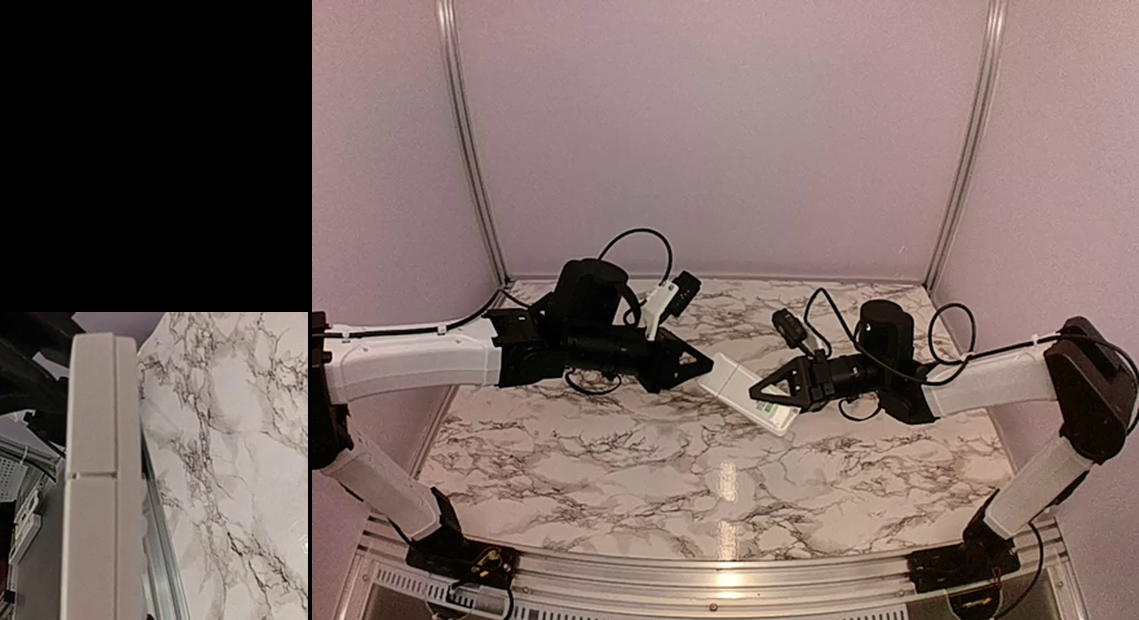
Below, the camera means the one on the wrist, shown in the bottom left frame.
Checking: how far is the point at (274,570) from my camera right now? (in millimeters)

294 millimeters

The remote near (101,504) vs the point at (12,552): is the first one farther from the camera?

No

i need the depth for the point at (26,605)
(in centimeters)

73.8 centimeters

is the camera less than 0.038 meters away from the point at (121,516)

No

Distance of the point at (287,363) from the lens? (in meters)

0.353 meters

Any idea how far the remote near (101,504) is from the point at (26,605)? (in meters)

0.749 meters

